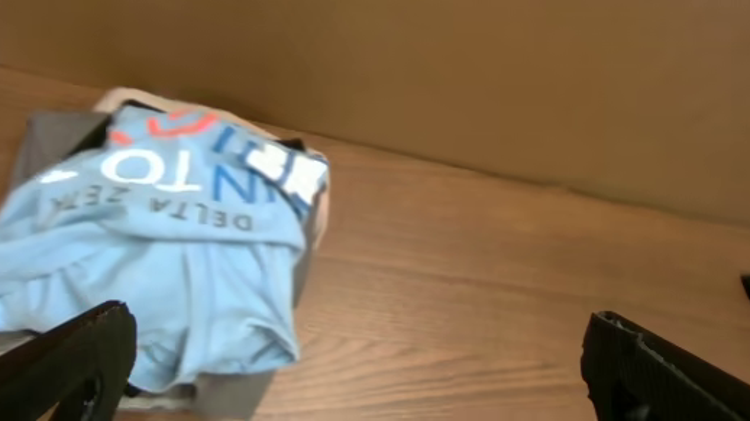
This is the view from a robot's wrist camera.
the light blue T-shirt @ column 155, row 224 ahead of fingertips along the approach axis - 0.198 meters
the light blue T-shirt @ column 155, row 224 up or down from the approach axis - down
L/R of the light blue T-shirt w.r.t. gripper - left
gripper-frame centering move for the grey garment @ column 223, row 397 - left: 0.120 meters, then down: 0.289 meters
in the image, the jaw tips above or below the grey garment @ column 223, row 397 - above
